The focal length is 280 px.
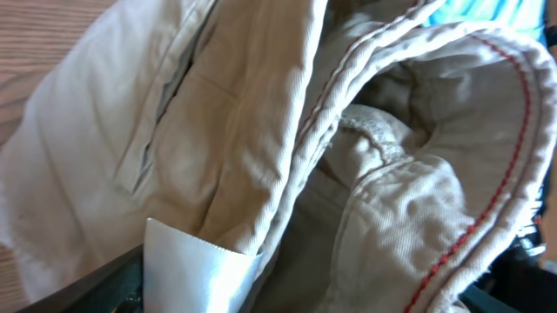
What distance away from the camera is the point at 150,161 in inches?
10.15

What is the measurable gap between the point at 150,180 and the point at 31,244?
0.359ft

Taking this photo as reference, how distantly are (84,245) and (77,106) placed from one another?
0.406 feet

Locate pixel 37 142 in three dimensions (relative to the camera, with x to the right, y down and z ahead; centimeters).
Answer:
(-20.5, -1.3, 23.7)

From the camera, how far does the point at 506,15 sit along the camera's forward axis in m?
0.441

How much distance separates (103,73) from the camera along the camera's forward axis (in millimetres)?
250

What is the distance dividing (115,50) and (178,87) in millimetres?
64

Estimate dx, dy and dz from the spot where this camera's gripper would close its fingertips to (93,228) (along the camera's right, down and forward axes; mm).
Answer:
(-166, 30, 156)

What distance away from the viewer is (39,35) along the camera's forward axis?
23.4cm

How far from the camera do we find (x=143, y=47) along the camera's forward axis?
0.842 feet

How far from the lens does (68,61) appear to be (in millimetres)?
244

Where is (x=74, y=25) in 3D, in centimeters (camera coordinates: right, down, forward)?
(-17.9, -11.5, 24.4)

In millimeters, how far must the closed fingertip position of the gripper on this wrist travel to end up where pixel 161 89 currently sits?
214

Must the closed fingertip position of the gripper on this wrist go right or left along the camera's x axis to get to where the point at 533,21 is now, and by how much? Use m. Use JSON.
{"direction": "right", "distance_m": 0.409}

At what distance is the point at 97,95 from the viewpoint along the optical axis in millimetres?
250

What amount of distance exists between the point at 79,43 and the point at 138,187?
13.7 centimetres

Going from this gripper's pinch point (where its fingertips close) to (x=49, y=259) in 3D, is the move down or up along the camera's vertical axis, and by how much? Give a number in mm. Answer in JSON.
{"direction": "down", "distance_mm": 55}

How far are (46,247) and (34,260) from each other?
0.014 meters

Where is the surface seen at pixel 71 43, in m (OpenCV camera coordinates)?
(-0.182, -0.100, 0.244)

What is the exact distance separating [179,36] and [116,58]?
60 mm

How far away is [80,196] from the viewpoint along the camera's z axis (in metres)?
0.247

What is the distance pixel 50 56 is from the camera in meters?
0.238
